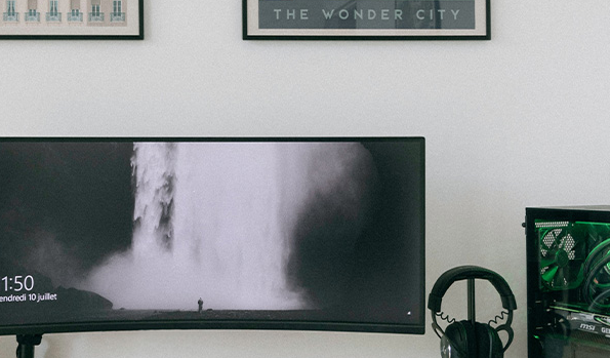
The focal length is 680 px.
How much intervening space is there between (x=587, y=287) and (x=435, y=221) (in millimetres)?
395

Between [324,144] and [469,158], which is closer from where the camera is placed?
[324,144]

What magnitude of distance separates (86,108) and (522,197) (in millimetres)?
1065

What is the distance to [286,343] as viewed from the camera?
1618mm

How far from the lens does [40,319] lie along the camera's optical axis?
1355mm

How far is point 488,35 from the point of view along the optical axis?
173cm

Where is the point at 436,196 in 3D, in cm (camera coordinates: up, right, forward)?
(-5, 31, 169)

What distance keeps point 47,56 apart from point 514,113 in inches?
44.1

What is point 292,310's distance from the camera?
56.4 inches

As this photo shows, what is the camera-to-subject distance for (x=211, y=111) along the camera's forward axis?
1632 mm

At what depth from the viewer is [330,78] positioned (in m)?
1.68

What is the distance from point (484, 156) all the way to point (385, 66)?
1.05ft

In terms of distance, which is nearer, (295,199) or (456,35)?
(295,199)

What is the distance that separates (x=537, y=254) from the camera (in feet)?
4.87

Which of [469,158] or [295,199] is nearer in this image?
[295,199]

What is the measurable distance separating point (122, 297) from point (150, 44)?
2.02 ft

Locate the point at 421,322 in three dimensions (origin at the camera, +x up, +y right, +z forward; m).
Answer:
(-0.30, 0.24, 1.43)

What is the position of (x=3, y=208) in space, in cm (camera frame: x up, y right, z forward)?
(-6, -62, 135)

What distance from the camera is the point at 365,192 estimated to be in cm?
144

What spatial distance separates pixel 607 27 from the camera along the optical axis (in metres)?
1.78

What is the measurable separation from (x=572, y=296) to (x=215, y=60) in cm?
94
